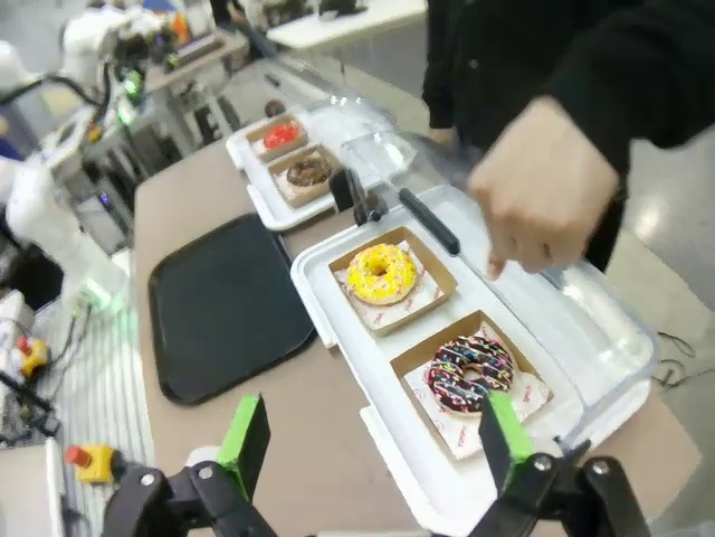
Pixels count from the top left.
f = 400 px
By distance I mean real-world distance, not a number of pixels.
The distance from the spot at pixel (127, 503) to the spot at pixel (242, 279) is 58cm.
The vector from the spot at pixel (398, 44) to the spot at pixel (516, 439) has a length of 419cm.
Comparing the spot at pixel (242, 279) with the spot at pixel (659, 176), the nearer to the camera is the spot at pixel (242, 279).
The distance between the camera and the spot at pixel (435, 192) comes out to 43cm.
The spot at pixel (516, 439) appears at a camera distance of 11cm.
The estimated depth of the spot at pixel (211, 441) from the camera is 47cm.
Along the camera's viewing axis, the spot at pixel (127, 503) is 8cm out.
